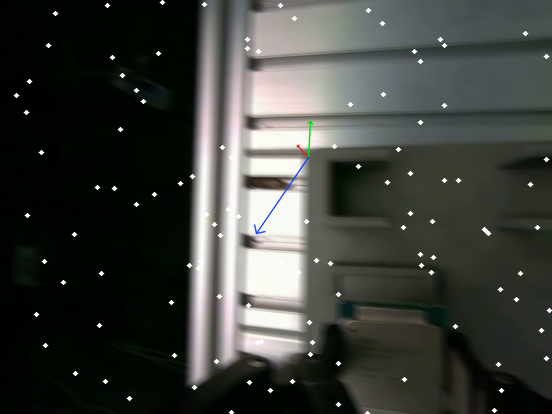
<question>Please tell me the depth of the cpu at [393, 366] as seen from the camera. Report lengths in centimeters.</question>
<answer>It's 15.3 centimetres away.</answer>
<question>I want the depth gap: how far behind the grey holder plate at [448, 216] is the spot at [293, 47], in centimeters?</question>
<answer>About 2.9 centimetres.</answer>
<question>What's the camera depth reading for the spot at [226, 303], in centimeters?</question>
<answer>The camera is 23.4 centimetres from the spot at [226, 303].</answer>
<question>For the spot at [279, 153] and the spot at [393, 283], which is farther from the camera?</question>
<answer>That's the spot at [279, 153].</answer>
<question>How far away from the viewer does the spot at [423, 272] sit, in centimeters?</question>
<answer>Looks like 18.7 centimetres.</answer>
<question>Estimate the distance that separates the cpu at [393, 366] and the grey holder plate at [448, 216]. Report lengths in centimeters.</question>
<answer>Roughly 9.1 centimetres in a straight line.</answer>
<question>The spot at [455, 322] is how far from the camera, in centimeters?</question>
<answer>The depth is 19.3 centimetres.</answer>
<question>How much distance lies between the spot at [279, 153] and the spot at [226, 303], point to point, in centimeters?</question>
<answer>Somewhere around 10.7 centimetres.</answer>
